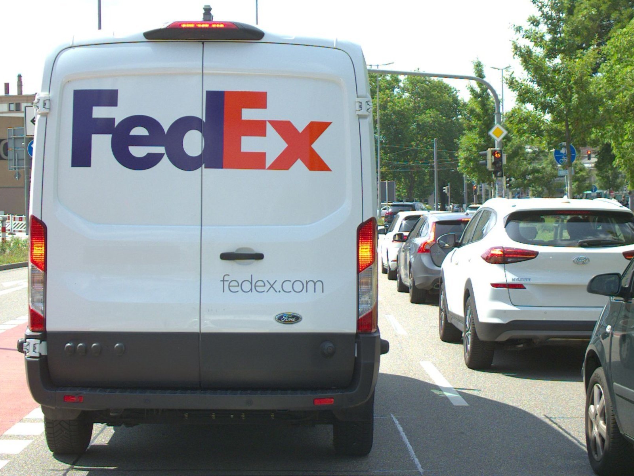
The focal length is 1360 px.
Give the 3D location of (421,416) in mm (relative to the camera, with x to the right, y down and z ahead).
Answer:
(778, 1318, 10140)

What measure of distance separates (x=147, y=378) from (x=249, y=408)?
57 centimetres

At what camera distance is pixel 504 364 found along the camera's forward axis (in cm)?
1309

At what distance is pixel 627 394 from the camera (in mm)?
7156

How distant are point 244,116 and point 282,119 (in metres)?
0.21

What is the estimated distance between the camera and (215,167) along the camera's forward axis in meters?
7.30

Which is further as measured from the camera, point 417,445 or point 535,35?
point 535,35

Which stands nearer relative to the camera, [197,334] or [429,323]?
[197,334]

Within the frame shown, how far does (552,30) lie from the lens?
27415mm

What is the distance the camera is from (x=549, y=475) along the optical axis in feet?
25.8

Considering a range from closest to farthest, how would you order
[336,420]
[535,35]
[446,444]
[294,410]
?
[294,410], [336,420], [446,444], [535,35]

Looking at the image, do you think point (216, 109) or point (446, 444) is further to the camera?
point (446, 444)

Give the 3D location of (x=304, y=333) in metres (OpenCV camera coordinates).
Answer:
(-0.07, 0.51, 7.24)

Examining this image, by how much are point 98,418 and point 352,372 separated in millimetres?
1538

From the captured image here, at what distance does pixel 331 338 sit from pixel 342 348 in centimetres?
8

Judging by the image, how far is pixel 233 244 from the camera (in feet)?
23.8

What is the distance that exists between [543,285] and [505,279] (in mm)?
349

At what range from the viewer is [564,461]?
841cm

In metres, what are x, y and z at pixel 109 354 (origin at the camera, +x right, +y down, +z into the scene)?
(-1.12, 0.63, 7.29)

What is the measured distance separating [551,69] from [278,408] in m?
20.0

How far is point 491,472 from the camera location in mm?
8007

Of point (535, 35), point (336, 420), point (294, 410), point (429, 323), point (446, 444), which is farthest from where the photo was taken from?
point (535, 35)

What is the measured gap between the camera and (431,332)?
16.9 metres
